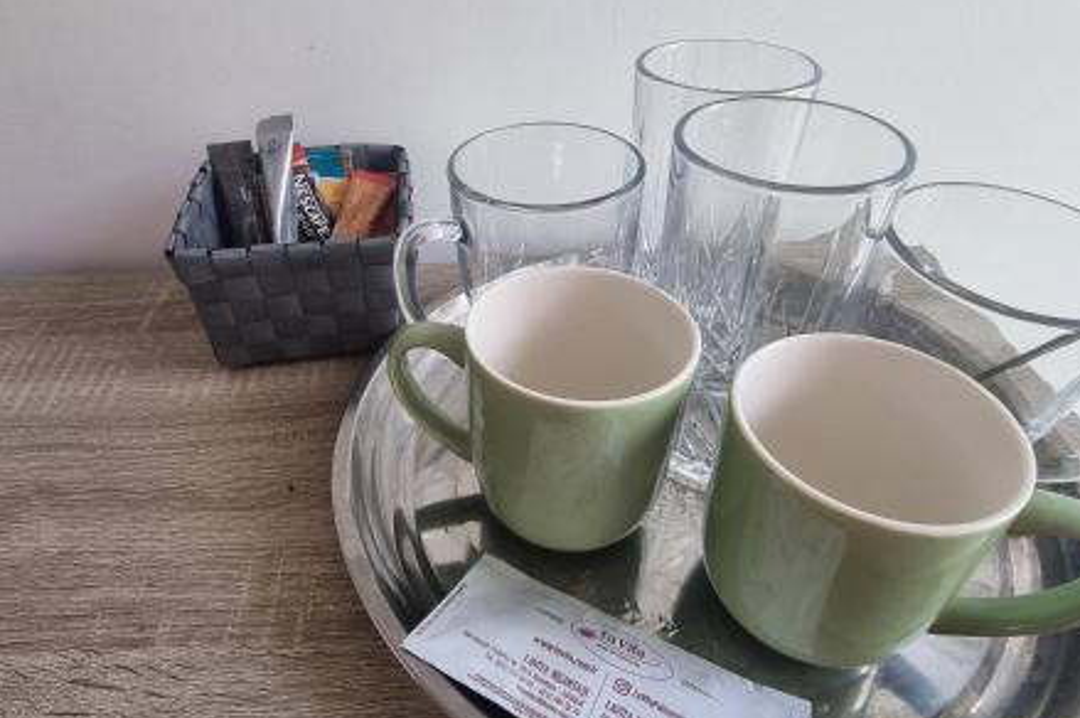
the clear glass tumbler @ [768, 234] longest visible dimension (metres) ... 0.16
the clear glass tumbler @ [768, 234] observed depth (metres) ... 0.33
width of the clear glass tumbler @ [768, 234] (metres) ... 0.08
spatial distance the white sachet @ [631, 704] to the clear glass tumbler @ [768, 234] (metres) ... 0.17
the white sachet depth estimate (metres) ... 0.27
